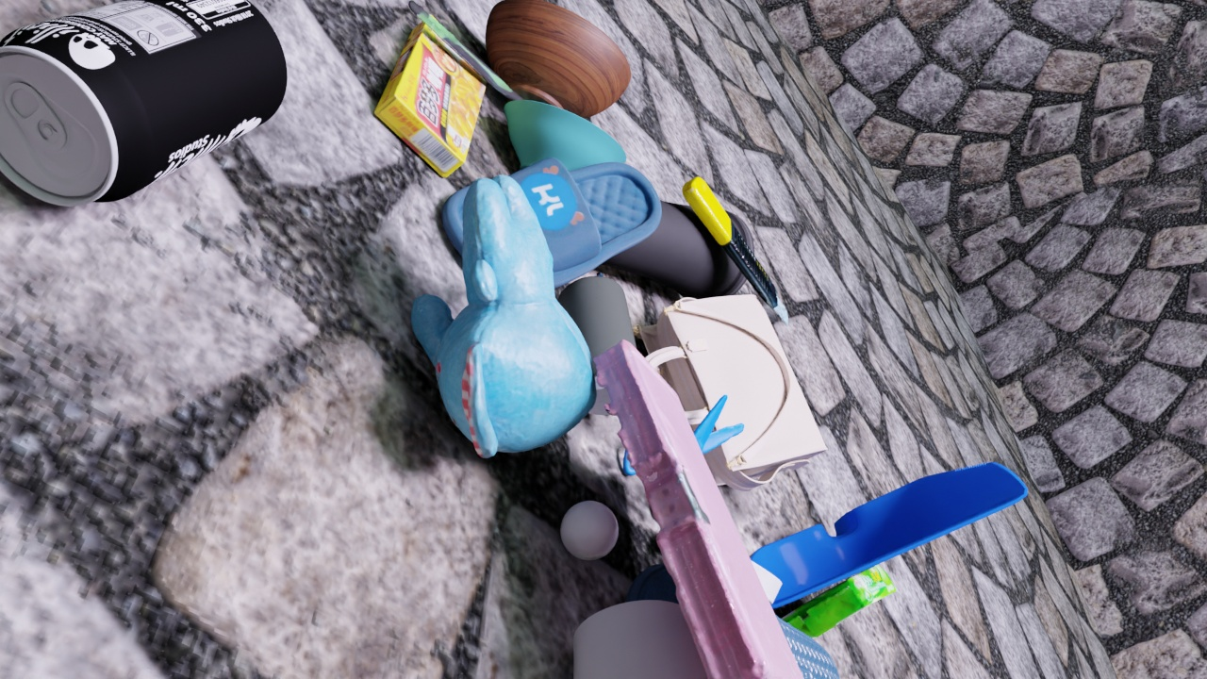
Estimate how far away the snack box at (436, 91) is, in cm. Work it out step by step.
Edges: (421, 23), (447, 176)
True size parallel to the image plane ≈ 12.9 cm
Size in the image = √((447 − 421)² + (176 − 23)²) = 155 px
Focal length ≈ 870 px
Distance from the camera = focal length × true size / size in the image = 870 × 12.9 / 155 = 72.4 cm
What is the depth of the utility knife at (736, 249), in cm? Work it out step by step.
Edges: (687, 181), (789, 316)
True size parallel to the image plane ≈ 17.1 cm
Size in the image = √((789 − 687)² + (316 − 181)²) = 169 px
Distance from the camera = focal length × true size / size in the image = 870 × 17.1 / 169 = 88.0 cm
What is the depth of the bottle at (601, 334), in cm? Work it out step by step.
Edges: (569, 283), (606, 413)
True size parallel to the image plane ≈ 11.1 cm
Size in the image = √((606 − 569)² + (413 − 283)²) = 135 px
Distance from the camera = focal length × true size / size in the image = 870 × 11.1 / 135 = 71.5 cm
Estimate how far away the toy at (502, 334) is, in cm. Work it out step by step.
Edges: (470, 188), (566, 433)
True size parallel to the image plane ≈ 17.1 cm
Size in the image = √((566 − 470)² + (433 − 188)²) = 263 px
Distance from the camera = focal length × true size / size in the image = 870 × 17.1 / 263 = 56.6 cm
